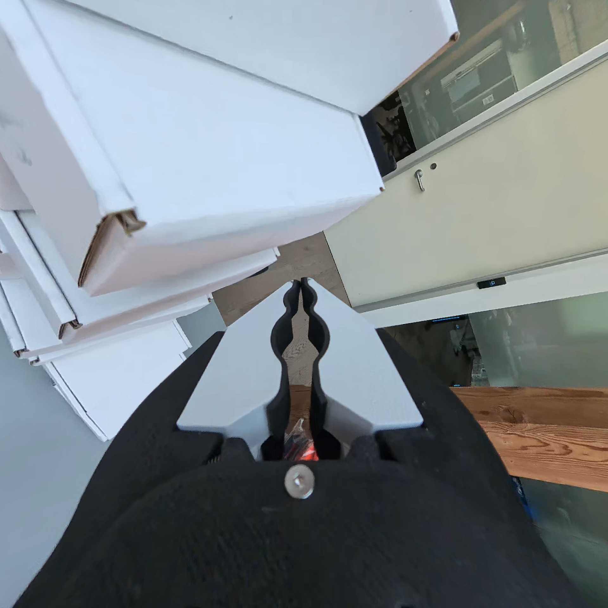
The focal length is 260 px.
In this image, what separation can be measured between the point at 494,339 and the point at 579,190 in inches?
39.04

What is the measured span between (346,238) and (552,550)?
3.149 m

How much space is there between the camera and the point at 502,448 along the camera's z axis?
69.3cm

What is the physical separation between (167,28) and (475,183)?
2.064m

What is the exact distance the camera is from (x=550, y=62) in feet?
4.290

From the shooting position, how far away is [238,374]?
0.078 meters

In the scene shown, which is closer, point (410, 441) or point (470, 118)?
point (410, 441)

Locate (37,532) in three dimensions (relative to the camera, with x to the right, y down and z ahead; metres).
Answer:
(-0.350, 0.299, 0.335)

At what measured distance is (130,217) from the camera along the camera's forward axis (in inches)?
2.07

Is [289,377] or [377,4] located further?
[289,377]

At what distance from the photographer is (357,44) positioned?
0.319ft

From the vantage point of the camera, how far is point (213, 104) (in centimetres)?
7.4

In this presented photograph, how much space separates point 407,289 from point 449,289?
0.325 metres

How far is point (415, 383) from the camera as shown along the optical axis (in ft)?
0.246

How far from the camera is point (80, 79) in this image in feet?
0.166

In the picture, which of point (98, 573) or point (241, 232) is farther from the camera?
point (241, 232)

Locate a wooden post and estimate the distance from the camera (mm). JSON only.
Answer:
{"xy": [533, 431], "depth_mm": 636}

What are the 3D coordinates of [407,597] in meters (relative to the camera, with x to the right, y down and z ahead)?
(0.015, 0.043, 0.038)
